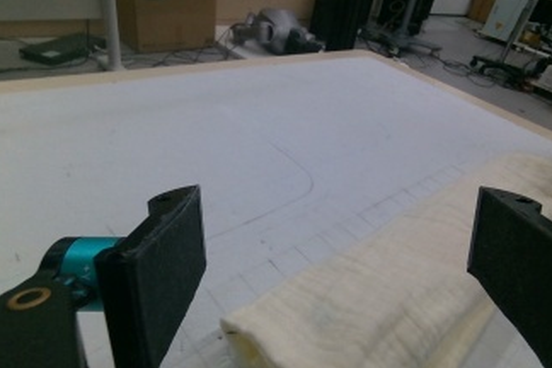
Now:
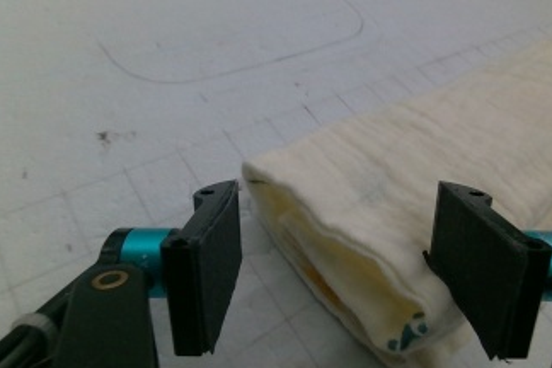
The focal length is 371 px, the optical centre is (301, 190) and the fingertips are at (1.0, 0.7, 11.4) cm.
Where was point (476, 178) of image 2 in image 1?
[396, 301]
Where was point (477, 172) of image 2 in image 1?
[397, 297]
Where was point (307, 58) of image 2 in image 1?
[269, 218]
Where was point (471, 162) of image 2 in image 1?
[392, 290]
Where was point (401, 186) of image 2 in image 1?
[341, 310]
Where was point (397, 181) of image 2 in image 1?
[338, 308]
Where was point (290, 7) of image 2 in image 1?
[254, 176]
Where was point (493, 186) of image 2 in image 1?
[408, 308]
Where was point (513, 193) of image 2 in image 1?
[423, 314]
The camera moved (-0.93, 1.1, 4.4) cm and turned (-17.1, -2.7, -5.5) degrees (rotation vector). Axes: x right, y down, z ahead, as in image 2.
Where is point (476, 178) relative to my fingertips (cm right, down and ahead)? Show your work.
In image 1: (396, 301)
Lens distortion: small
With the camera's turn undone = (396, 301) rotated by (17.1, 2.7, 5.5) degrees = (405, 197)
Shift in x = 405 - 476 = -71 px
Pixels from centre = 405 - 301 = 104 px
Depth = (focal length * move right - pixels from centre * move ahead) / shift = (371 * (-0.93) - 104 * 4.4) / (-71) = (-345.03 - 457.6) / (-71) = -802.63 / (-71) = 11.3 cm
Right of the camera = (x - centre x) * depth / focal length = (476 - 301) * 11.3 / 371 = 5.3 cm
Down from the camera = (y - centre y) * depth / focal length = (178 - 190) * 11.3 / 371 = -0.4 cm
Offset = (right, down, depth) - fingertips = (5.3, -0.4, 11.3) - (1.0, 0.7, 11.4) = (4.3, -1.1, -0.1) cm
Between the fingers? maybe
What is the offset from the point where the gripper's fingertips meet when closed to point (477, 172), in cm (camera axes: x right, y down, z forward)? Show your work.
In image 1: (397, 297)
Lens distortion: small
With the camera's turn undone = (397, 297) rotated by (17.1, 2.7, 5.5) degrees = (406, 193)
Shift in x = 406 - 477 = -71 px
Pixels from centre = 406 - 301 = 105 px
Depth = (focal length * move right - pixels from centre * move ahead) / shift = (371 * (-0.93) - 105 * 4.4) / (-71) = (-345.03 - 462) / (-71) = -807.03 / (-71) = 11.4 cm
Right of the camera = (x - centre x) * depth / focal length = (477 - 301) * 11.4 / 371 = 5.4 cm
Down from the camera = (y - centre y) * depth / focal length = (172 - 190) * 11.4 / 371 = -0.6 cm
Offset = (right, down, depth) - fingertips = (5.4, -0.6, 11.4) - (1.0, 0.7, 11.4) = (4.4, -1.3, 0.0) cm
Between the fingers? maybe
